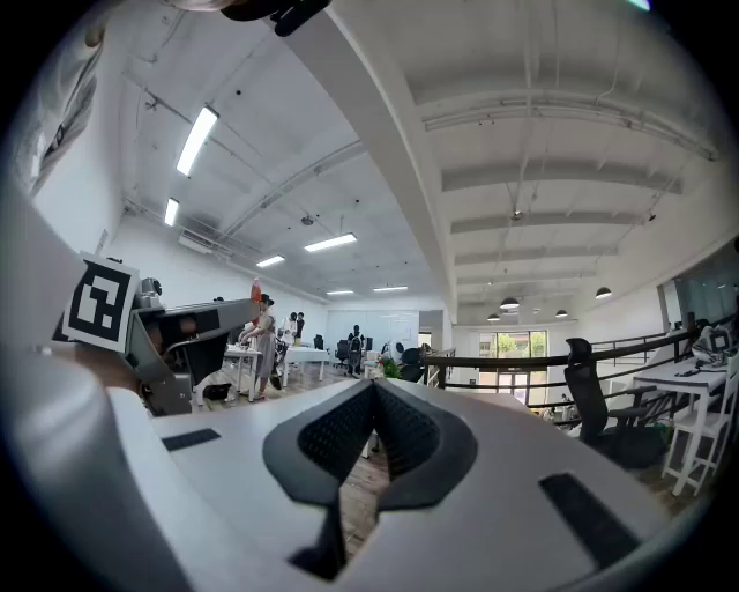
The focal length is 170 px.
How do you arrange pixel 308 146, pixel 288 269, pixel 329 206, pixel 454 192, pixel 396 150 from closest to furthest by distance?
pixel 396 150, pixel 308 146, pixel 454 192, pixel 329 206, pixel 288 269

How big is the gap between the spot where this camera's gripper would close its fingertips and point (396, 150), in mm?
1175

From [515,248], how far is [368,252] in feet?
14.076

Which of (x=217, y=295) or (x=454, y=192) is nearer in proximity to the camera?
(x=454, y=192)

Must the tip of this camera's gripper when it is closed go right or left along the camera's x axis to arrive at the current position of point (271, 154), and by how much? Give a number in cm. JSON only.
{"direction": "left", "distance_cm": 150.6}

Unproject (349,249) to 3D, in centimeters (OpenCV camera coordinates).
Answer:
(-75.8, -133.6, 508.8)

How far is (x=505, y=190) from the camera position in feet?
8.135

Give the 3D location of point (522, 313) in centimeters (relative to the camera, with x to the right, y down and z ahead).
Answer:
(631.4, 85.2, 615.8)

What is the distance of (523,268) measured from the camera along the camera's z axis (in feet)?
15.718

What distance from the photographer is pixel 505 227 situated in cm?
323.2

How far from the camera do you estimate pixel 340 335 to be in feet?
22.383

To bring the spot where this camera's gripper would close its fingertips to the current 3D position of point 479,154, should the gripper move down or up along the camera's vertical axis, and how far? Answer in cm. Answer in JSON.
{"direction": "up", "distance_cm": 208.2}

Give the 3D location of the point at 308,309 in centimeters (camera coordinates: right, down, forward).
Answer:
(-276.4, 64.3, 705.9)

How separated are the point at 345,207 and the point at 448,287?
258.5cm

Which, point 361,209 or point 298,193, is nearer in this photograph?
point 298,193

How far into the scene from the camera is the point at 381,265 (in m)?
6.026

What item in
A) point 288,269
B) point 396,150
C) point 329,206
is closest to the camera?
point 396,150

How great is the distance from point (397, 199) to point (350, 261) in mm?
4835

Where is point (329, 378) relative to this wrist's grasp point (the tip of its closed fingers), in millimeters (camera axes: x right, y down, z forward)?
(-1255, 2318, 4431)

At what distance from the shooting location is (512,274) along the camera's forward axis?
17.505 feet

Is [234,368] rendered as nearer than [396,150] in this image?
No

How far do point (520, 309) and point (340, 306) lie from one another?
775.8 cm

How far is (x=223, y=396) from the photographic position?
5.917 ft

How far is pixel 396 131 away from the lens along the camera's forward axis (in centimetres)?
74.1

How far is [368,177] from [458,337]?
24.537ft

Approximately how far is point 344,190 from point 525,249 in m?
5.025

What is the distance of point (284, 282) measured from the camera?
19.553 ft
